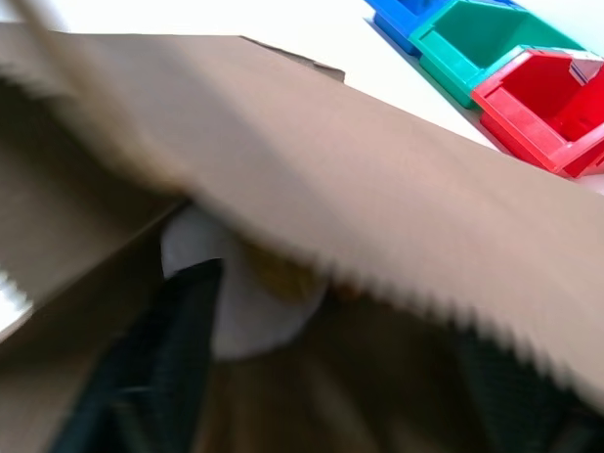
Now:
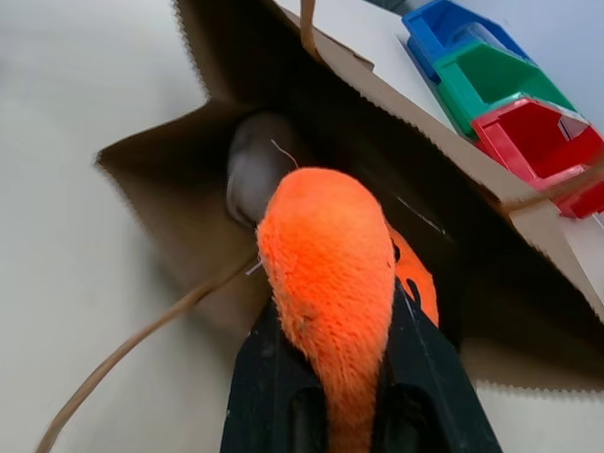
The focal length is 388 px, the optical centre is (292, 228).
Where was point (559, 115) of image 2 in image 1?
[569, 60]
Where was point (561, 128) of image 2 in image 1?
[574, 74]
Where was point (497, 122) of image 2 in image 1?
[501, 87]
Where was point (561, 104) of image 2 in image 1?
[567, 46]
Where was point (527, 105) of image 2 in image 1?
[530, 59]
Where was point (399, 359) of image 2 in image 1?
on the gripper
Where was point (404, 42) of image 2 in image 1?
[370, 20]
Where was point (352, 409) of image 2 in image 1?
moved
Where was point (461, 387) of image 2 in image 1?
on the gripper
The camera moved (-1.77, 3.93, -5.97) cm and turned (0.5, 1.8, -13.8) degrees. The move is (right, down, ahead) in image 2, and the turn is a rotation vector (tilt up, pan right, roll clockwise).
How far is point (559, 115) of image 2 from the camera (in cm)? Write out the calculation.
Match in image 1: (569, 60)
Lens distortion: small
With the camera's turn undone = (569, 60) rotated by (-0.5, -1.8, 13.8) degrees = (581, 135)
Disparity in x = 581 - 559 = 22 px
Pixels from centre = 581 - 292 = 289 px
Depth = (focal length * move right - pixels from centre * move ahead) / disparity = (388 * (-1.77) - 289 * (-5.97)) / 22 = (-686.76 - (-1725.33)) / 22 = 1038.57 / 22 = 47.2 cm
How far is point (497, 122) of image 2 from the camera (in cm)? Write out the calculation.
Match in image 1: (501, 87)
Lens distortion: small
With the camera's turn undone = (501, 87) rotated by (-0.5, -1.8, 13.8) degrees = (512, 145)
Disparity in y = 145 - 122 = 23 px
Pixels from centre = 145 - 228 = -83 px
Depth = (focal length * move down - pixels from centre * move ahead) / disparity = (388 * 3.93 - (-83) * (-5.97)) / 23 = (1524.84 - 495.51) / 23 = 1029.33 / 23 = 44.8 cm
